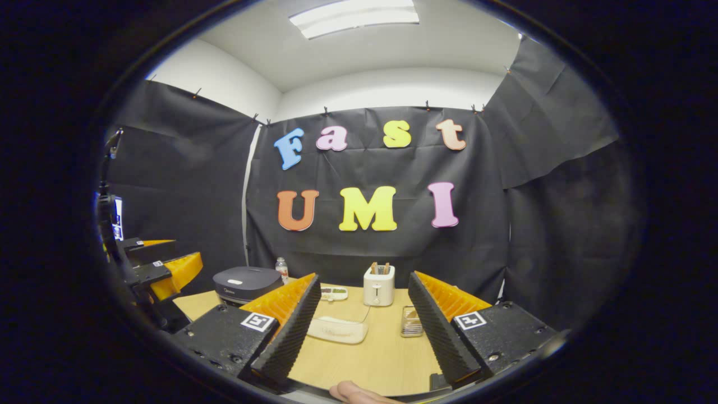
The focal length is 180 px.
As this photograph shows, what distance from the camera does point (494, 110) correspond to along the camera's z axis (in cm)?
80.7

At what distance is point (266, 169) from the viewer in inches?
48.80

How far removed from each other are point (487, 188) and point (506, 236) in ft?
1.234

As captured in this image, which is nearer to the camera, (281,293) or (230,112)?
(281,293)

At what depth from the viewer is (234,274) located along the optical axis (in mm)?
465

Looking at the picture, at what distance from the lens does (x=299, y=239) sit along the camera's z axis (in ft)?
3.679

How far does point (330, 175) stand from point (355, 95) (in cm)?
129.1

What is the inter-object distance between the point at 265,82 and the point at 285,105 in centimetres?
57.3

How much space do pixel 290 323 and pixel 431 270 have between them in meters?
1.058

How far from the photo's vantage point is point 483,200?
0.938m

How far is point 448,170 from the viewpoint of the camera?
1035mm

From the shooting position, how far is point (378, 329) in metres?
0.468

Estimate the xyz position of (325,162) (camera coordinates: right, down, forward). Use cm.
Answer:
(-24.1, -34.4, 119.9)

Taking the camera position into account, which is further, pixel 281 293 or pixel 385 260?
pixel 385 260

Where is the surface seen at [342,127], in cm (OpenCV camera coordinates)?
(-13.3, -66.4, 121.2)

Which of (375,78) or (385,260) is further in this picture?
(375,78)

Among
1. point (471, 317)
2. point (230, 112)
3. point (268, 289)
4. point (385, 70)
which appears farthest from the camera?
point (385, 70)

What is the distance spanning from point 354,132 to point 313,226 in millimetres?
796

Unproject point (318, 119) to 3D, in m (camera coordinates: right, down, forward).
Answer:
(-0.335, -0.785, 1.253)

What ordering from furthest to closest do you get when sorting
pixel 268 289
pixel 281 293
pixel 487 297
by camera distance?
pixel 487 297, pixel 268 289, pixel 281 293

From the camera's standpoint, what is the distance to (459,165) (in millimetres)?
1007

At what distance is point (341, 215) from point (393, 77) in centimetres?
196.8

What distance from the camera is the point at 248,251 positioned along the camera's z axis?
3.800 feet
